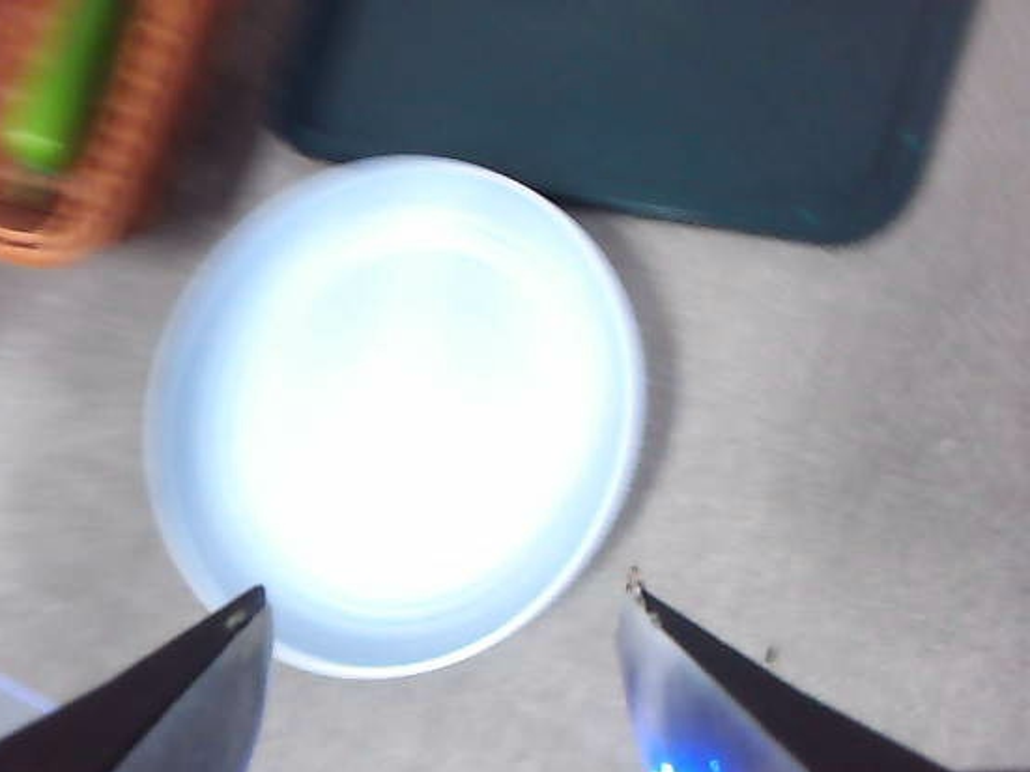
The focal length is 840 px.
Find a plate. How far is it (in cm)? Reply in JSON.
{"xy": [397, 414], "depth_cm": 34.2}
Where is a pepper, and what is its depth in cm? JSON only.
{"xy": [64, 85], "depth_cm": 38.0}
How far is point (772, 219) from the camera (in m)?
0.302
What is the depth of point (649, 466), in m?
0.307
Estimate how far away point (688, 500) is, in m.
0.301
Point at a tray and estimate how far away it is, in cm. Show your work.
Location: (638, 103)
Edge pixels: (273, 123), (939, 123)
Apparent size = 939 - 273 = 666 px
Real size ≈ 26.3 cm
Depth = focal length · real size / apparent size = 840 · 26.3 / 666 = 33.2 cm
